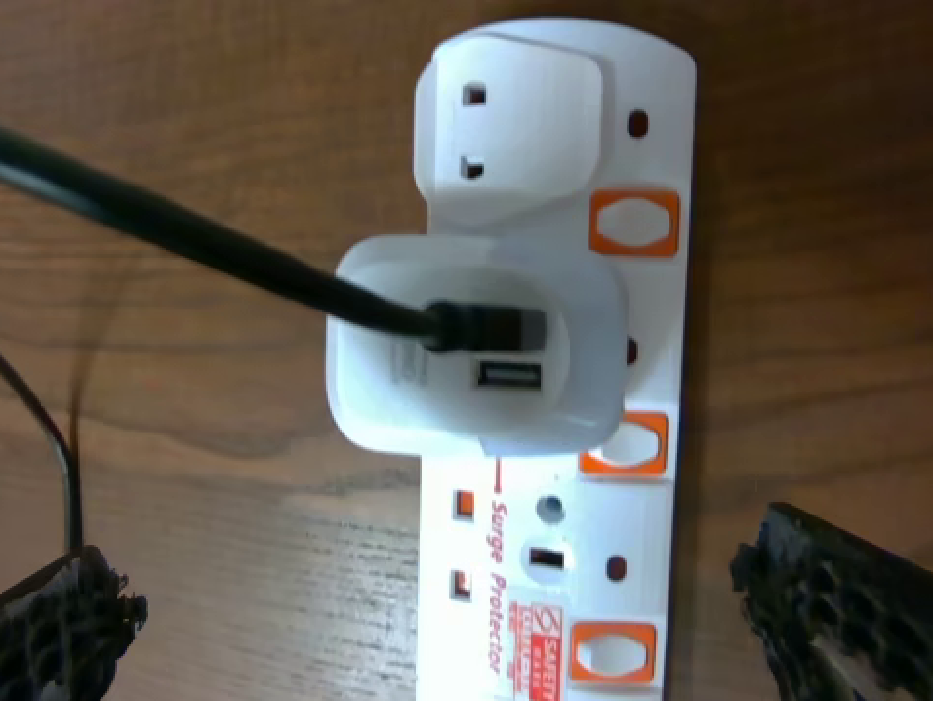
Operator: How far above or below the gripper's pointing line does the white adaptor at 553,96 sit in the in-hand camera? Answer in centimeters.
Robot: up: 6.3 cm
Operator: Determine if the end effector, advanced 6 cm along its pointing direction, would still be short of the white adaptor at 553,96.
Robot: yes
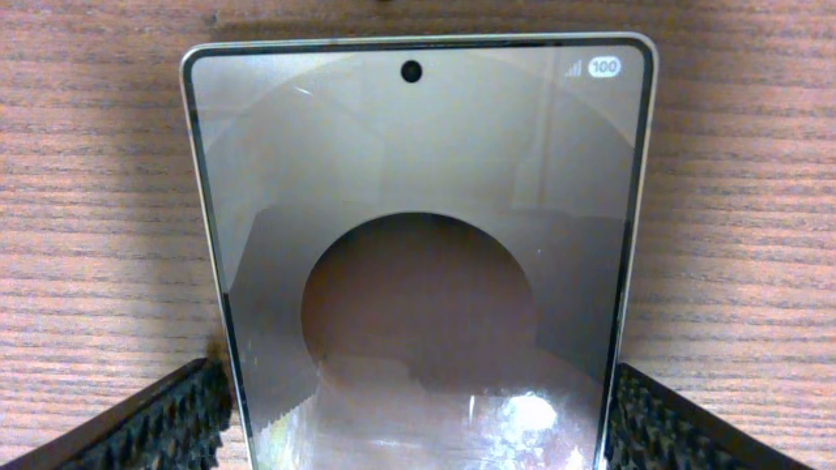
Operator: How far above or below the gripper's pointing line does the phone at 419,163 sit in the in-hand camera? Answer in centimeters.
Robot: up: 5.1 cm
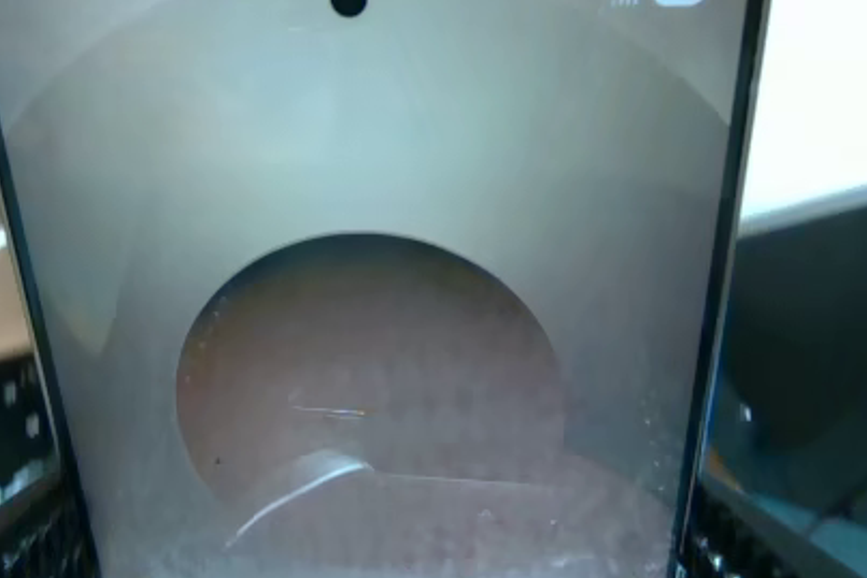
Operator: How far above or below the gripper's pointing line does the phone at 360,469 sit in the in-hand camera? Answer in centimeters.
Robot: up: 1.3 cm
